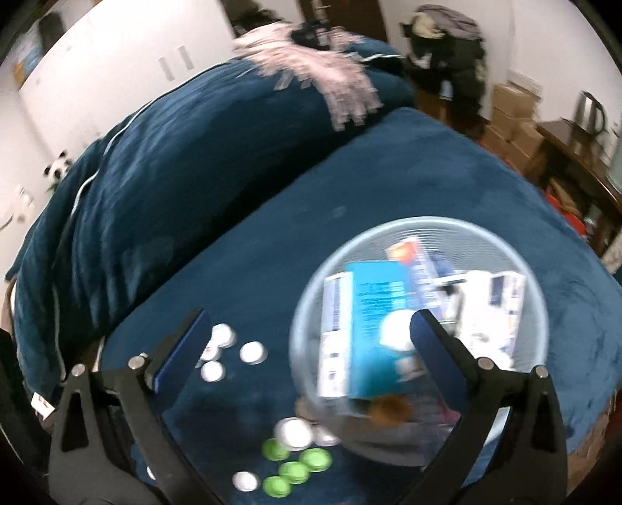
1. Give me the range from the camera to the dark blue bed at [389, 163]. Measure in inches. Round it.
Roughly 18 inches
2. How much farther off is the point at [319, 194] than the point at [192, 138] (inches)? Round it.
Roughly 4 inches
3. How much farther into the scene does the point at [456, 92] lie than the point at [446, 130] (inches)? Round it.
Roughly 22 inches
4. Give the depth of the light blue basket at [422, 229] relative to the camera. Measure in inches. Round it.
Roughly 11 inches
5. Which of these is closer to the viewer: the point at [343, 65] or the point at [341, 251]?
The point at [341, 251]
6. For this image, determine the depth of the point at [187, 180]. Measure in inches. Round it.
Roughly 15 inches
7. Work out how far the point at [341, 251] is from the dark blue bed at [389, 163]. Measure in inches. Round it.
Roughly 11 inches
